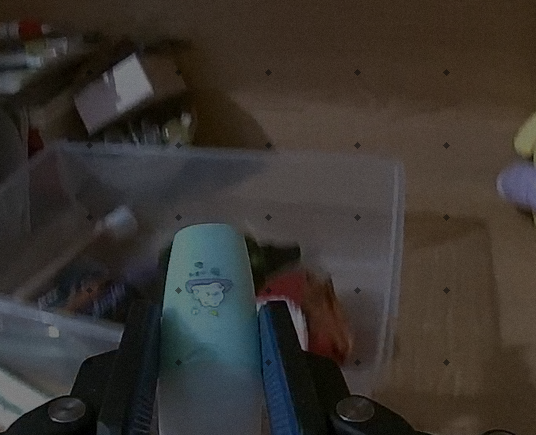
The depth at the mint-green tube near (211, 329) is 11.2cm.
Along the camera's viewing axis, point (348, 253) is 33.5cm out.
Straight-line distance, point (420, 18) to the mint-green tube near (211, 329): 32.8cm.
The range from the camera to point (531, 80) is 35.2cm.
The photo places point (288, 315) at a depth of 11.3cm.
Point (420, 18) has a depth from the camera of 34.9cm.
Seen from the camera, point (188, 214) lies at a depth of 35.3cm.
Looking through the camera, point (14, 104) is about 35.0cm away.
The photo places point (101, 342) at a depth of 20.2cm.
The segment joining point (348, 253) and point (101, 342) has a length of 18.7cm.
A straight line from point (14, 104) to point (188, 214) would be 17.0cm long.
